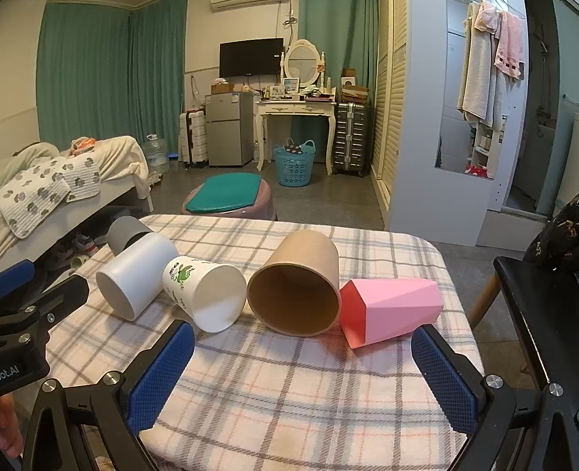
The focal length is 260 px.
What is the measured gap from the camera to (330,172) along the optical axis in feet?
8.028

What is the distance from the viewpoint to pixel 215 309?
0.809 feet

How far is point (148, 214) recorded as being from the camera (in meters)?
1.705

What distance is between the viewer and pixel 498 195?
1.155 m

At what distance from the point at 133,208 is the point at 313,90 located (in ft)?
6.187

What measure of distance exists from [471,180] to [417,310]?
4.360ft

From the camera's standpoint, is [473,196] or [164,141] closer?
[473,196]

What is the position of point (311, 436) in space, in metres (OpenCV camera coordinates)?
(0.014, 0.153, 0.156)

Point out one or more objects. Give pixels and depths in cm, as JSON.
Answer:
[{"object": "plaid-covered table", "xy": [304, 395], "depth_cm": 19.0}, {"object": "brown cup", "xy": [299, 285], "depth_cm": 30.9}, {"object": "grey cup", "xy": [125, 232], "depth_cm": 31.1}, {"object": "white cup", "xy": [135, 272], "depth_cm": 24.9}, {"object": "pink faceted cup", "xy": [389, 311], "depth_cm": 20.6}]

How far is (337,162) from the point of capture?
7.898 feet

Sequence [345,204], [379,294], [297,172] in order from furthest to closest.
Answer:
1. [297,172]
2. [345,204]
3. [379,294]

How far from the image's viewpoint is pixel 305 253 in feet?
0.780

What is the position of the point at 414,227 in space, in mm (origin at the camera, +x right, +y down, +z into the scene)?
(709, -53, 1362)

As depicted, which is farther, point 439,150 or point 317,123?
point 317,123

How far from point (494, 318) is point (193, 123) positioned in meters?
2.986

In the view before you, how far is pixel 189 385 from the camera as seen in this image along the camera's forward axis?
0.194 meters

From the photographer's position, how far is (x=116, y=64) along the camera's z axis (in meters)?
2.350

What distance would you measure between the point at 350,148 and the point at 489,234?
1.459 m
